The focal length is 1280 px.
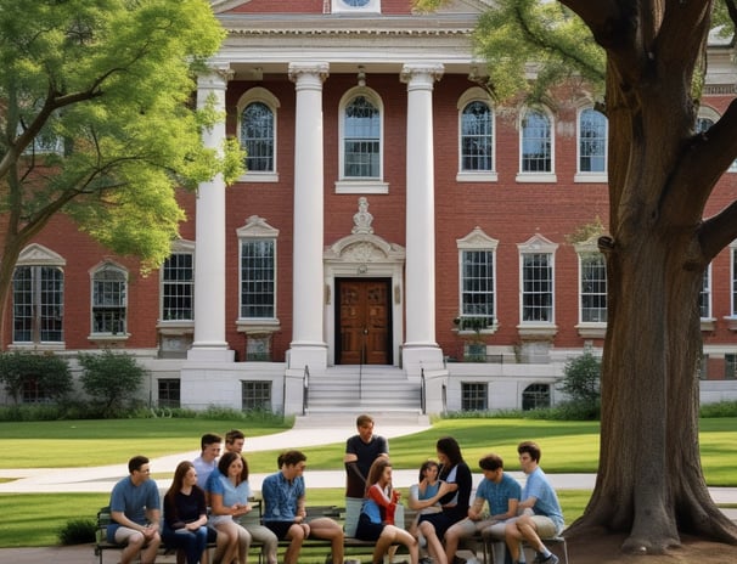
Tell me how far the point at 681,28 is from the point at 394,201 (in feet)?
84.2

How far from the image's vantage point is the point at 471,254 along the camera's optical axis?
1534 inches

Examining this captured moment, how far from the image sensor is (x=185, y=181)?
2414cm

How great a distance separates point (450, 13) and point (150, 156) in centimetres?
1675

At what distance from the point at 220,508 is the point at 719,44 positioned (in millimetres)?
30514

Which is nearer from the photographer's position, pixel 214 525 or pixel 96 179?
pixel 214 525

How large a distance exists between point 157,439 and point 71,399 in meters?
9.64

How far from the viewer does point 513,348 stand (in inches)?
1513

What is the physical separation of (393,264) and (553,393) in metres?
6.13

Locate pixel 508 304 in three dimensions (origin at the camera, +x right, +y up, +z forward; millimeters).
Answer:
(4254, -681, 38781)

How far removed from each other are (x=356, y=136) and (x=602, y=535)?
26.7 meters

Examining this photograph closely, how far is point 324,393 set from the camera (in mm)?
34969

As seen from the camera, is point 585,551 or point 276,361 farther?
point 276,361

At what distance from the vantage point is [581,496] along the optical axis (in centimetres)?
1820

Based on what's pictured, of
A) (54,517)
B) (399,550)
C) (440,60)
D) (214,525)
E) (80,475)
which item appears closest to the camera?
(214,525)

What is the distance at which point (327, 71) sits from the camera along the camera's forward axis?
3694cm

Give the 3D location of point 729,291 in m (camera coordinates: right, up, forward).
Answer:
(11.04, -0.28, 39.22)

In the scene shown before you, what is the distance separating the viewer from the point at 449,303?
38625 millimetres

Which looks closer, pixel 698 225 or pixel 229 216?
pixel 698 225

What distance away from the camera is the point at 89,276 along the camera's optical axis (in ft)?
128

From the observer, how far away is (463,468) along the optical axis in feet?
40.4

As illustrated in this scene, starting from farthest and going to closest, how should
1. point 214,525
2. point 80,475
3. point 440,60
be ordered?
point 440,60, point 80,475, point 214,525

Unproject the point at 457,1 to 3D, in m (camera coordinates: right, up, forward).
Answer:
(2.61, 8.19, 37.44)
